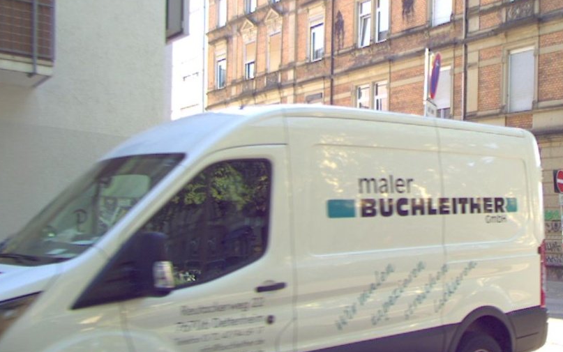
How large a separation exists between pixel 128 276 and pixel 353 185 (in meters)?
1.83

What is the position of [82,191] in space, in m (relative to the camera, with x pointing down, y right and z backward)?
(0.12, -1.49, -5.36)

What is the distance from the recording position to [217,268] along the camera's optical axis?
165 inches

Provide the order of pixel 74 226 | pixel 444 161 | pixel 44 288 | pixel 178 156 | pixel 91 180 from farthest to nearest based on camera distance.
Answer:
pixel 444 161, pixel 91 180, pixel 178 156, pixel 74 226, pixel 44 288

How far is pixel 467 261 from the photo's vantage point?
561 cm

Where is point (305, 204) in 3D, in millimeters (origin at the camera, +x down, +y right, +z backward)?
(191, 170, -4719)

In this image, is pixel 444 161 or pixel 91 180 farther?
pixel 444 161

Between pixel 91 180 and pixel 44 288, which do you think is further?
pixel 91 180

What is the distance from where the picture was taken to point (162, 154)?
4.44m

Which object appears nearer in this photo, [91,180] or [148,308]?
[148,308]

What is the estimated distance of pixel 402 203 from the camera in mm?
5137

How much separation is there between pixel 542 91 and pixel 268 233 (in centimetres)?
1996

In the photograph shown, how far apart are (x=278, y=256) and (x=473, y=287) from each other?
200 cm

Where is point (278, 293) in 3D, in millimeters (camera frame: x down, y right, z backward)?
(744, -22, -4534)

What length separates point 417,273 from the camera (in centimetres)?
526

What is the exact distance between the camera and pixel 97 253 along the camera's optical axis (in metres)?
3.91

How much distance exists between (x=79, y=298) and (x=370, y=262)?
83.6 inches

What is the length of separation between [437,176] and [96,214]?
106 inches

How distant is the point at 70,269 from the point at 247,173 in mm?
1643

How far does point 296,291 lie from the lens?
4592 millimetres

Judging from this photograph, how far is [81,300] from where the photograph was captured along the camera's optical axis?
3793 millimetres

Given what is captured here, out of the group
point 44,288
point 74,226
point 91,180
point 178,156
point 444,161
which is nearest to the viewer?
point 44,288

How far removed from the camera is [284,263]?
4584mm
